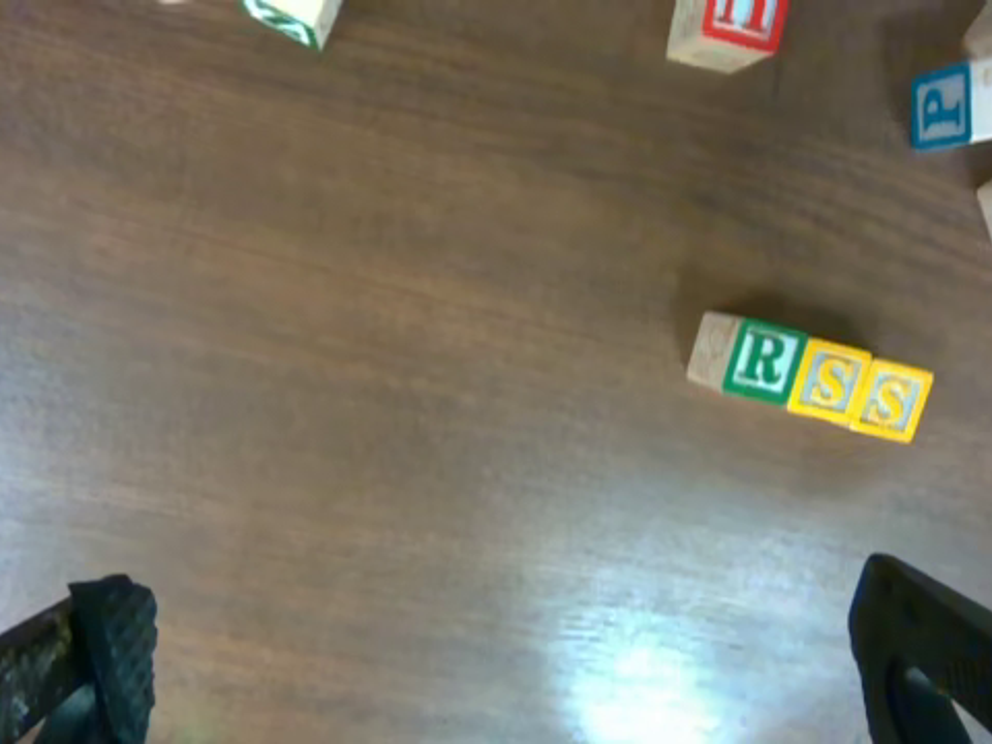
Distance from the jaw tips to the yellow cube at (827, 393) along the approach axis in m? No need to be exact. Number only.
0.17
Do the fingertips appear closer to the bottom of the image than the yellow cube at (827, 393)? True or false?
True
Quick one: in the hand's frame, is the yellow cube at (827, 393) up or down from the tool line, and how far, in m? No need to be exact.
down 0.05
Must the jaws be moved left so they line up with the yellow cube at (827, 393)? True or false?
False
